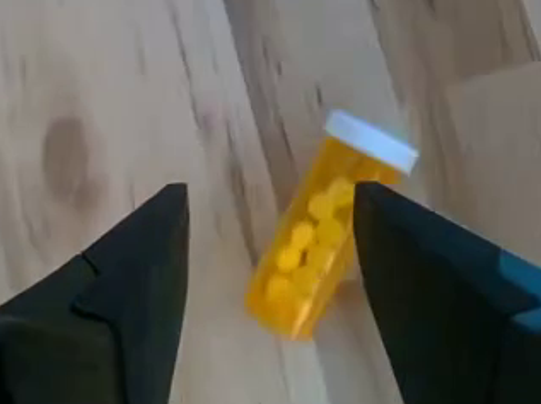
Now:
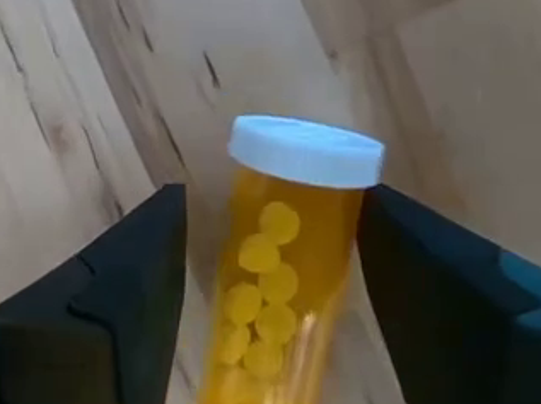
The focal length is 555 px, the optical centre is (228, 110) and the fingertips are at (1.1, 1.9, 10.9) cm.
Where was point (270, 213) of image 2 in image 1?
[337, 183]
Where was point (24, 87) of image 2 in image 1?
[189, 88]
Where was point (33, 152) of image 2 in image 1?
[186, 131]
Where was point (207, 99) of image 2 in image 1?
[312, 113]
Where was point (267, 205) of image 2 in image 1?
[335, 177]
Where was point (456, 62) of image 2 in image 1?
[481, 115]
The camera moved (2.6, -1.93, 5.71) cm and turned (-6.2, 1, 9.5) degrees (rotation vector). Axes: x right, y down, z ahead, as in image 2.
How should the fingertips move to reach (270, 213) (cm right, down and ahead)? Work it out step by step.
Same point in image 1: (337, 183)
Lens distortion: small
Without the rotation = (337, 183) rotated by (6.2, -1, -9.5) degrees = (332, 105)
Shift in y = 105 - 213 = -108 px
Pixels from centre = 105 - 110 = -5 px
Depth = (focal length * move down - pixels from centre * move ahead) / shift = (555 * (-1.93) - (-5) * 5.71) / (-108) = (-1071.15 - (-28.55)) / (-108) = -1042.6 / (-108) = 9.7 cm
Right of the camera = (x - centre x) * depth / focal length = (270 - 228) * 9.7 / 555 = 0.7 cm
Down from the camera = (y - centre y) * depth / focal length = (213 - 110) * 9.7 / 555 = 1.8 cm
Offset = (right, down, depth) - fingertips = (0.7, 1.8, 9.7) - (1.1, 1.9, 10.9) = (-0.4, -0.1, -1.2) cm
Between the fingers? yes
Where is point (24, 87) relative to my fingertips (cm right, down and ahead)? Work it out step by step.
Same point in image 1: (189, 88)
Lens distortion: small
Without the rotation = (189, 88) rotated by (6.2, -1, -9.5) degrees = (171, 35)
Shift in x = 171 - 24 = 147 px
Pixels from centre = 171 - 228 = -57 px
Depth = (focal length * move right - pixels from centre * move ahead) / shift = (555 * 2.6 - (-57) * 5.71) / 147 = (1443 - (-325.47)) / 147 = 1768.47 / 147 = 12.0 cm
Right of the camera = (x - centre x) * depth / focal length = (24 - 228) * 12.0 / 555 = -4.4 cm
Down from the camera = (y - centre y) * depth / focal length = (87 - 110) * 12.0 / 555 = -0.5 cm
Offset = (right, down, depth) - fingertips = (-4.4, -0.5, 12.0) - (1.1, 1.9, 10.9) = (-5.5, -2.4, 1.1) cm
Between the fingers? no
